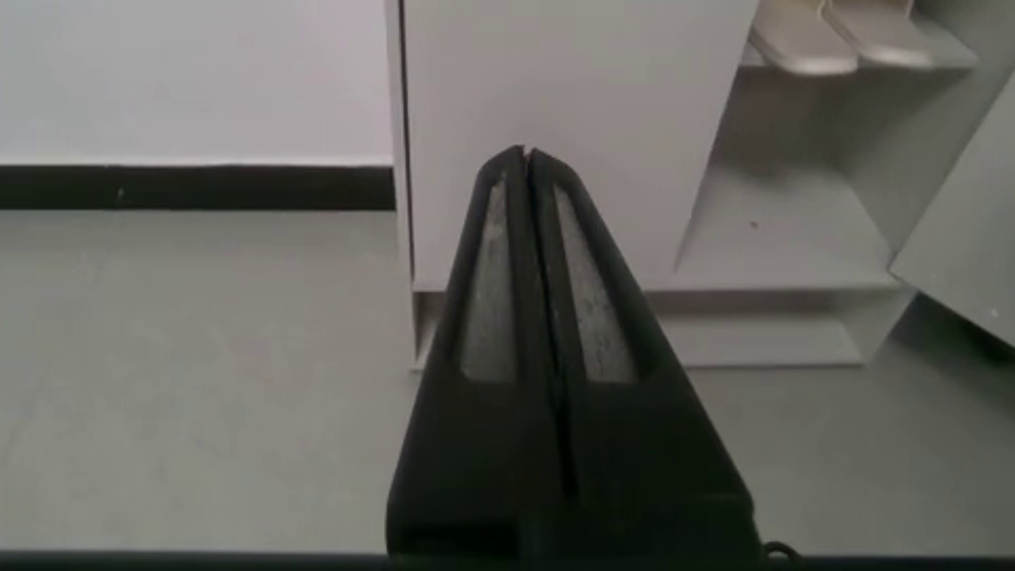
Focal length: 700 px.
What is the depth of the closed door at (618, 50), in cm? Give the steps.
Physical size ≈ 23.5 cm
Edge pixels: (406, 50), (740, 50)
Size in pixels = 740 - 406 = 334 px
Depth = focal length * physical size / size in pixels = 700 * 23.5 / 334 = 49.3 cm
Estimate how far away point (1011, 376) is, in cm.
75.8
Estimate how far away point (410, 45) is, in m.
0.464
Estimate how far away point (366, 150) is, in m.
0.875
